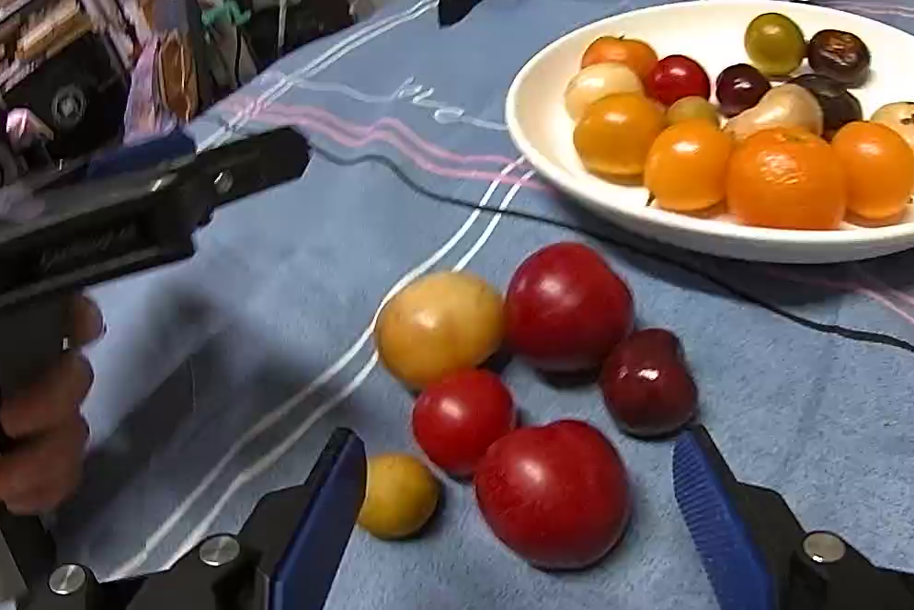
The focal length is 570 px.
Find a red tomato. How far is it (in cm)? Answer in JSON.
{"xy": [462, 411], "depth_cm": 16.0}
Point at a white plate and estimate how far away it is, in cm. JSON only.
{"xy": [706, 33], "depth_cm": 32.6}
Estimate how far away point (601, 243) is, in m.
0.230
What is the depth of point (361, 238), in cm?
26.2
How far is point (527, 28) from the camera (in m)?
0.438
